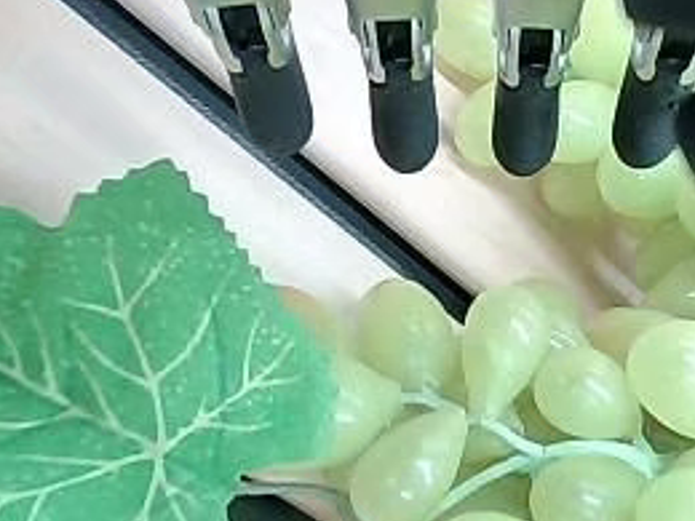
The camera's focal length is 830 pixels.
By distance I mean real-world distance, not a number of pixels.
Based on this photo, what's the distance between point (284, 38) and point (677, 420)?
Around 4.4 inches
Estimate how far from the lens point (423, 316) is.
Around 7.4 inches
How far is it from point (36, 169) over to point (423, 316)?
Around 3.2 inches
